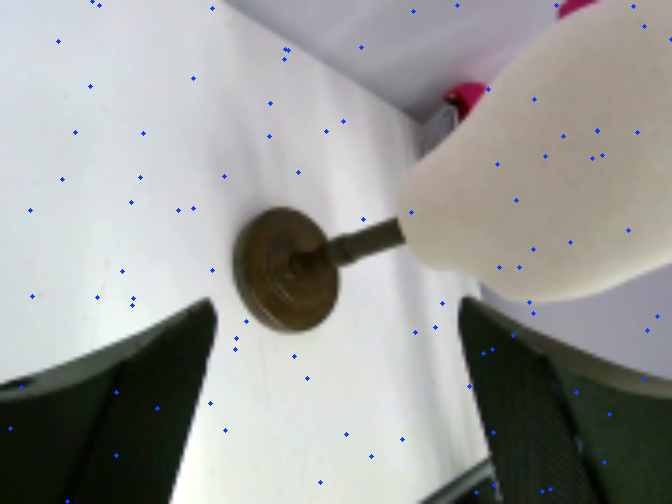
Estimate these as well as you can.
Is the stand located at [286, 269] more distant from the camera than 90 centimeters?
no
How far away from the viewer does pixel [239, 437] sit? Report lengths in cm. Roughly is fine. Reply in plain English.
Somewhere near 41 centimeters.
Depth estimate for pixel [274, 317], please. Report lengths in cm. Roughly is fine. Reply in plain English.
Close to 46 centimeters.
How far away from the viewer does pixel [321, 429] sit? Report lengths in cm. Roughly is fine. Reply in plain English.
49 centimeters, roughly.
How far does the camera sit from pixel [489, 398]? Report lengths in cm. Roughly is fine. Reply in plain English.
Its depth is about 12 centimeters.
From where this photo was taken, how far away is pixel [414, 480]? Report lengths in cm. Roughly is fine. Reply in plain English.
60 centimeters.
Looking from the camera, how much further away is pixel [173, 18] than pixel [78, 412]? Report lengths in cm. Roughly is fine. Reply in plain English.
Pixel [173, 18] is farther by 41 centimeters.
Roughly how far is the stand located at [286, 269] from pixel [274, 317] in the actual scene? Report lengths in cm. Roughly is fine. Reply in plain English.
approx 6 centimeters
